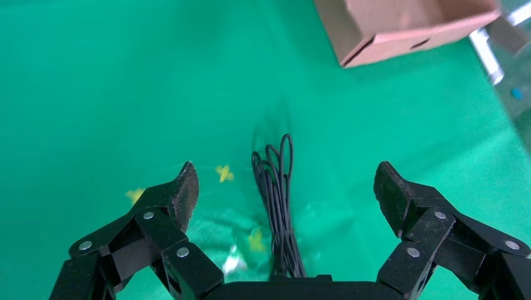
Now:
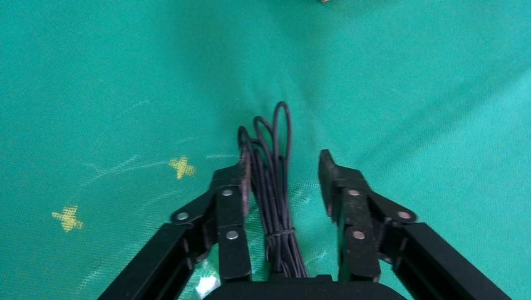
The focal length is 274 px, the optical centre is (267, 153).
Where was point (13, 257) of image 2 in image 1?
[93, 221]
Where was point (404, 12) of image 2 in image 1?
[400, 84]
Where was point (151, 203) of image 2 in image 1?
[199, 196]
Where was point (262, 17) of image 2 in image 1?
[298, 71]
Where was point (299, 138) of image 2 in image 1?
[313, 165]
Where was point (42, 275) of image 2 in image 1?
hidden
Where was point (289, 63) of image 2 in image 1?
[313, 108]
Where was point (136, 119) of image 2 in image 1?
[196, 131]
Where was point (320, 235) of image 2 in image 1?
[320, 240]
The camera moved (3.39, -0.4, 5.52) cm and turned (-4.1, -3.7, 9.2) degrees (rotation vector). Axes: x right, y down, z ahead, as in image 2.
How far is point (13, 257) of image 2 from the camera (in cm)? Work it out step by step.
Same point in image 1: (93, 221)
Lens distortion: small
Without the rotation = (93, 221) rotated by (4.1, 3.7, -9.2) degrees = (130, 223)
Shift in x = 130 - 13 = 117 px
Pixels from centre = 130 - 267 = -137 px
Depth = (focal length * move right - pixels from centre * move ahead) / shift = (274 * 3.39 - (-137) * 5.52) / 117 = (928.86 - (-756.24)) / 117 = 1685.1 / 117 = 14.4 cm
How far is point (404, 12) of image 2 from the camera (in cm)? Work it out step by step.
Same point in image 1: (400, 84)
Lens distortion: small
Without the rotation = (400, 84) rotated by (4.1, 3.7, -9.2) degrees = (411, 37)
Shift in y = 37 - 12 = 25 px
Pixels from centre = 37 - 153 = -116 px
Depth = (focal length * move down - pixels from centre * move ahead) / shift = (274 * (-0.4) - (-116) * 5.52) / 25 = (-109.6 - (-640.32)) / 25 = 530.72 / 25 = 21.2 cm
